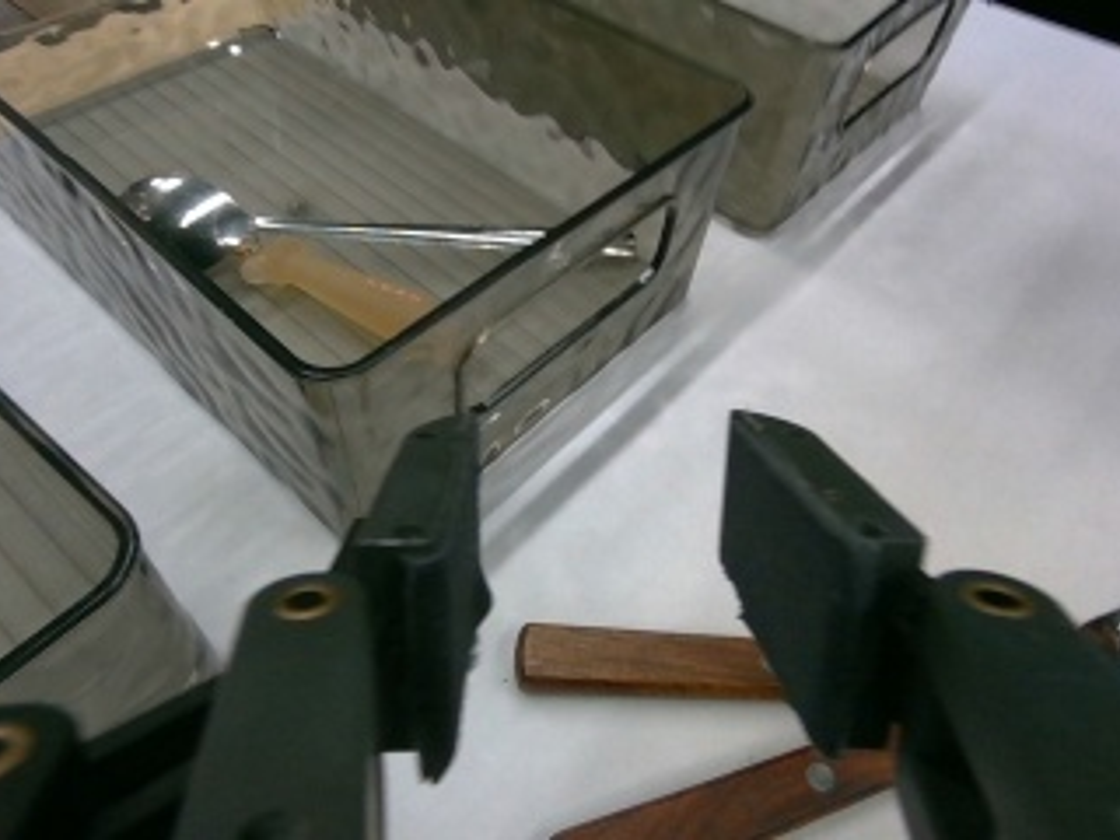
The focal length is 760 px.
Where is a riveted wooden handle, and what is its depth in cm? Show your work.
Position in the image: (586, 659)
Edges: (648, 695), (650, 632)
Size in pixels = sqrt((650 - 648)**2 + (695 - 632)**2) = 63 px
Physical size ~ 1.5 cm
Depth = focal length * physical size / size in pixels = 760 * 1.5 / 63 = 18.1 cm
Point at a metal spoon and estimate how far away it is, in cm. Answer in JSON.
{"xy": [190, 211], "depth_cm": 25.1}
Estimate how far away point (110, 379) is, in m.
0.23
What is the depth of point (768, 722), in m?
0.18
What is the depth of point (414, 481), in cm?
8.5
